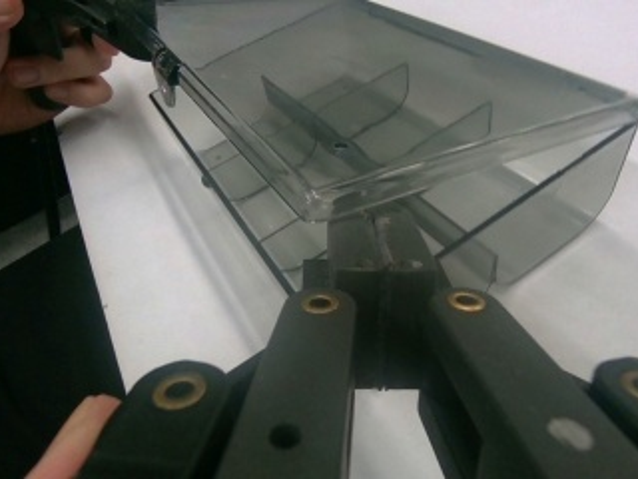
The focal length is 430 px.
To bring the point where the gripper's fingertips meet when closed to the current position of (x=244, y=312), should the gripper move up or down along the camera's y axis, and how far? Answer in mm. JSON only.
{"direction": "down", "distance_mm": 23}

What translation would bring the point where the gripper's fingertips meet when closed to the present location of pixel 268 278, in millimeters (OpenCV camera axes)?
(-34, 10, 74)

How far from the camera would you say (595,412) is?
1.93 inches

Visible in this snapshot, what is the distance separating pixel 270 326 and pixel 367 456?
2.40 inches

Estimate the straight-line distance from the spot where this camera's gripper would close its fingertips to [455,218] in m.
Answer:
0.074

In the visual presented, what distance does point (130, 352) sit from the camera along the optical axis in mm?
176

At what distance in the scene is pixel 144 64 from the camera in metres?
0.375

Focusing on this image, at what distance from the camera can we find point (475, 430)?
0.192 ft

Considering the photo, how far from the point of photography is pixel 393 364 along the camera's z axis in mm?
82

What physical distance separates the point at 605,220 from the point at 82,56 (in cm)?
31.5

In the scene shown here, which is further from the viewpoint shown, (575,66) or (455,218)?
(575,66)

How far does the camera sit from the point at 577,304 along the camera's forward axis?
0.144 meters

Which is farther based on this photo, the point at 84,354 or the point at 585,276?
the point at 84,354

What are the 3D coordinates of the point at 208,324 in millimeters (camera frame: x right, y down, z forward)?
(-44, 34, 177)

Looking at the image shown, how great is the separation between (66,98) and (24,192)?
1126 millimetres

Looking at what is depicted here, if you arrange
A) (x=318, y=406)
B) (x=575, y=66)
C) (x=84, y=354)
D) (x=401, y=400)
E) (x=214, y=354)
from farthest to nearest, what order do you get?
(x=84, y=354) > (x=575, y=66) > (x=214, y=354) > (x=401, y=400) > (x=318, y=406)

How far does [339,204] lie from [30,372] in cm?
30.6

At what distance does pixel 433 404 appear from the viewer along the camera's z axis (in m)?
0.075

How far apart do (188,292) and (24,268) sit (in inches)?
10.40

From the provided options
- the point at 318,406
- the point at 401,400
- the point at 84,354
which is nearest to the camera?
the point at 318,406

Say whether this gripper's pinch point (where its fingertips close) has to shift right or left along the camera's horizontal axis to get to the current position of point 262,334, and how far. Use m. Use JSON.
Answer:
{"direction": "left", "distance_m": 0.035}

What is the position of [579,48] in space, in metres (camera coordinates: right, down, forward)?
(0.148, -0.108, 0.240)

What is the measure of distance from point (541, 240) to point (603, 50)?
6.27 inches

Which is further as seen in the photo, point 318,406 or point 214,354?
point 214,354

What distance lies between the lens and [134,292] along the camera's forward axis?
0.198 m

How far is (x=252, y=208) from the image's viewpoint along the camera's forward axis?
0.700ft

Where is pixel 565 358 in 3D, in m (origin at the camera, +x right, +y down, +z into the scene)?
(0.078, 0.037, 0.133)
